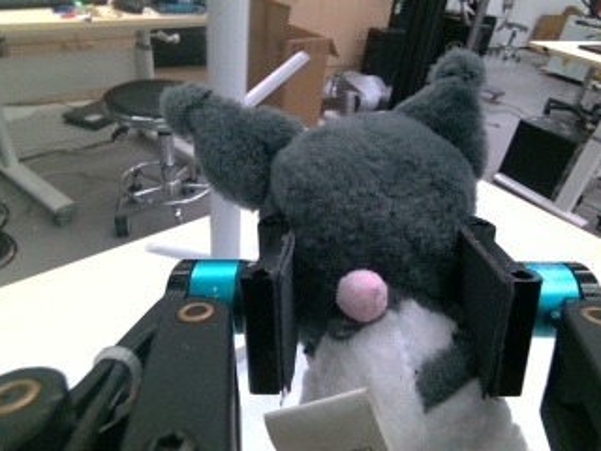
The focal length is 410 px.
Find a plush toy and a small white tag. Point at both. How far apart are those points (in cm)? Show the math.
Plush toy: at (367, 177), depth: about 8.3 cm
Small white tag: at (333, 423), depth: about 6.5 cm
Gap in the image plane: about 4.2 cm
Depth gap = 8.3 - 6.5 = 1.8 cm
Straight-line distance = sqrt(gap in the image plane^2 + depth gap^2) = sqrt(4.2^2 + 1.8^2) = 4.6 cm
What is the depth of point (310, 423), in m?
0.065
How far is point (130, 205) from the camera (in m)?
1.487
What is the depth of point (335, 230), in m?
0.081
